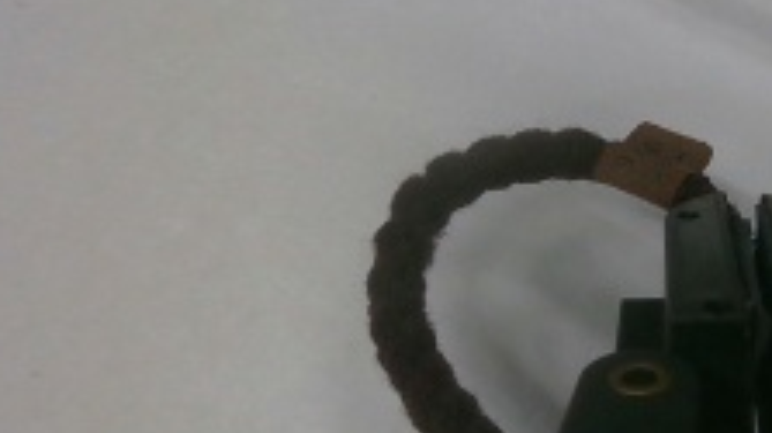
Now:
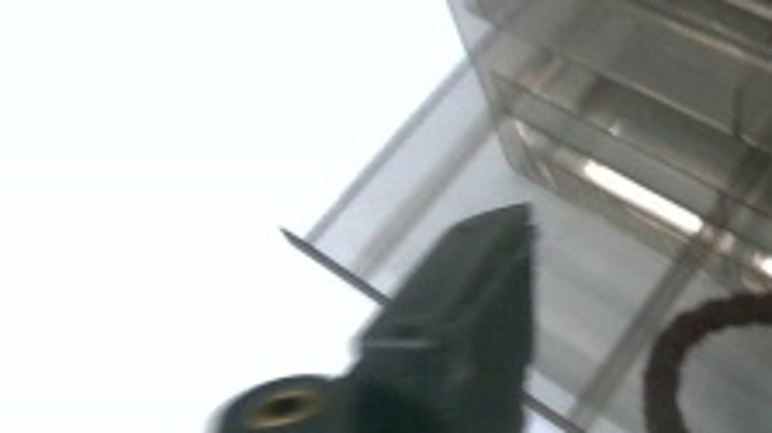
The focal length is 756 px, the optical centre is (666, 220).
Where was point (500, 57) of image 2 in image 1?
out of view
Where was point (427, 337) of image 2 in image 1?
on the gripper
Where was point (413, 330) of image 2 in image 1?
on the gripper
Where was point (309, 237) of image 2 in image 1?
out of view
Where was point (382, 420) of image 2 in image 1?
on the gripper
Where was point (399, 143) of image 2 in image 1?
out of view
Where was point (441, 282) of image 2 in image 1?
on the gripper
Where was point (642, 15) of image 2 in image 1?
out of view
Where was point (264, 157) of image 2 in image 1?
out of view
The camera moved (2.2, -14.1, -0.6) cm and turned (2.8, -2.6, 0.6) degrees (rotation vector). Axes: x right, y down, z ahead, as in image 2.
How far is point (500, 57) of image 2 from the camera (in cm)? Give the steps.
Same point in image 1: out of view, so can't triangulate
Depth by eye ≈ 19.7 cm
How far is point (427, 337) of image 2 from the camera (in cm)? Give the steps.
Same point in image 1: it moves with the camera, so can't triangulate
Depth by eye ≈ 7.2 cm
